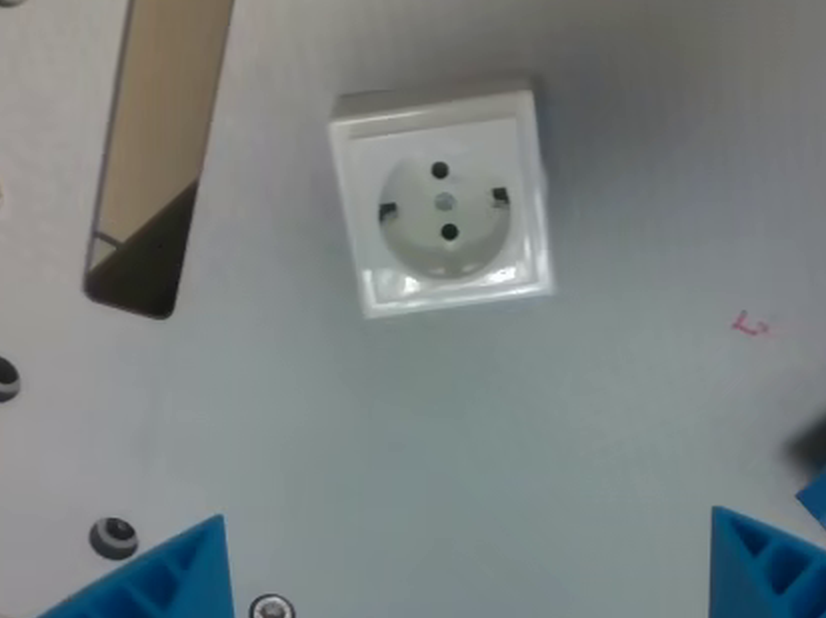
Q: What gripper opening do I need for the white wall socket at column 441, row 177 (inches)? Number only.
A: 2.3
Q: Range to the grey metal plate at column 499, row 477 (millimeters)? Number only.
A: 448
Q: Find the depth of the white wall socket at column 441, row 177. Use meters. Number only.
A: 0.371
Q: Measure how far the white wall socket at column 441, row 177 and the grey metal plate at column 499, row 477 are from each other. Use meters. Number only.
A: 0.122
